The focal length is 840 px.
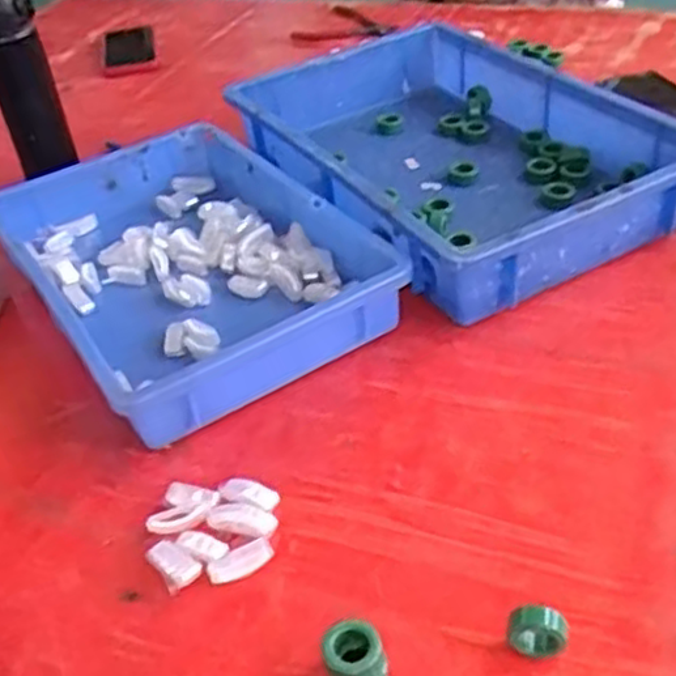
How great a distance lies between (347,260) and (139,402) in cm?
25.8

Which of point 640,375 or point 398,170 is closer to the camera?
point 640,375

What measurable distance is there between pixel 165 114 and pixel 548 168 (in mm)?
505

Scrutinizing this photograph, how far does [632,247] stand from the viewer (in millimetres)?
721

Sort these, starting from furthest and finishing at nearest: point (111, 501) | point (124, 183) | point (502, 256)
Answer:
point (124, 183) → point (502, 256) → point (111, 501)

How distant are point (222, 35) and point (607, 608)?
42.59 inches

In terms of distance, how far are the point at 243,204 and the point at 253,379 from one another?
273 millimetres

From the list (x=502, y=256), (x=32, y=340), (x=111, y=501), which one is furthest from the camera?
(x=32, y=340)

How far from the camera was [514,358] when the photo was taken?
0.638m

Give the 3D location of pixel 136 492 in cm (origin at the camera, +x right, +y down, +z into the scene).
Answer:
(-13.5, 10.3, 56.8)

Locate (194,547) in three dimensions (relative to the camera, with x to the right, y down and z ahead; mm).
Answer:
(-88, 128, 520)

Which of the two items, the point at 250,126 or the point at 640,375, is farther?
the point at 250,126

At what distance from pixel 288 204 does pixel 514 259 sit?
0.765 ft

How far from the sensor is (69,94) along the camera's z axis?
3.799 ft

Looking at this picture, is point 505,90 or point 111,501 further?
point 505,90

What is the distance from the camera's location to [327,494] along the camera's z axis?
55.4 centimetres

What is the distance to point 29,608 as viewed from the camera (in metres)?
0.510

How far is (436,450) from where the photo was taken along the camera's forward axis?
0.570 metres

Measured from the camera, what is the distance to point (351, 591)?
0.492 metres

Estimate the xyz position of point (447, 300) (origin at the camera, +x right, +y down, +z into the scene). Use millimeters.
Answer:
(90, -31, 686)

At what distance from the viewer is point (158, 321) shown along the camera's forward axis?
0.708m

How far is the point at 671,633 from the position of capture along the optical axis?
0.452 m

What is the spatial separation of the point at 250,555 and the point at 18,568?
0.151m
